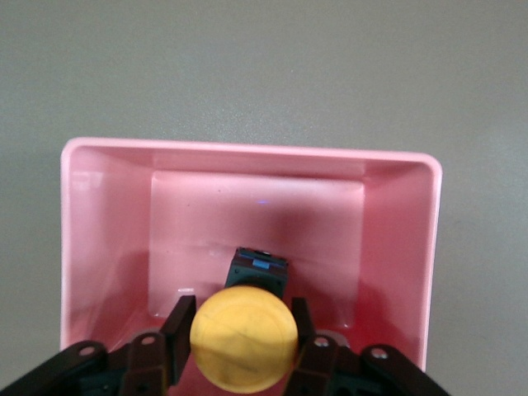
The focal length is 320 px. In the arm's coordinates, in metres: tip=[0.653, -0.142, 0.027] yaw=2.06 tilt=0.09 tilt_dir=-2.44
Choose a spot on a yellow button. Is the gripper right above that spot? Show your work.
Yellow button: pixel (244, 338)
Going straight down, the gripper lands at: (245, 315)
Offset right in the picture ≈ 0.004 m
Offset up in the picture ≈ 0.012 m (as if seen from straight overhead; perspective puts the point's pixel below the landing spot)
Picture right, in the arm's axes = (cos(yaw), sin(yaw)) = (cos(2.06), sin(2.06)) = (-0.470, 0.883)
Picture up, in the arm's axes = (-sin(yaw), cos(yaw)) = (-0.883, -0.470)
Move = offset right × picture right + offset up × picture up = 0.004 × (-0.470, 0.883) + 0.012 × (-0.883, -0.470) = (-0.012, -0.002) m
Target = tip + move = (0.653, -0.142) + (-0.012, -0.002) = (0.641, -0.144) m
Distance to move = √((-0.012)² + (-0.002)²) = 0.012 m
Lined up (within 0.02 m)? 0.012 < 0.02, so yes
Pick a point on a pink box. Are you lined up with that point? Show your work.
Pink box: pixel (107, 214)
Going straight down, the gripper lands at: (245, 315)
Offset right in the picture ≈ -0.060 m
Offset up in the picture ≈ 0.053 m
Picture right, in the arm's axes = (cos(yaw), sin(yaw)) = (cos(2.06), sin(2.06)) = (-0.470, 0.883)
Picture up, in the arm's axes = (-sin(yaw), cos(yaw)) = (-0.883, -0.470)
Move = offset right × picture right + offset up × picture up = -0.060 × (-0.470, 0.883) + 0.053 × (-0.883, -0.470) = (-0.019, -0.078) m
Target = tip + move = (0.653, -0.142) + (-0.019, -0.078) = (0.634, -0.220) m
Distance to move = √((-0.019)² + (-0.078)²) = 0.080 m
Lined up (within 0.02 m)? 0.080 ≥ 0.02, so no
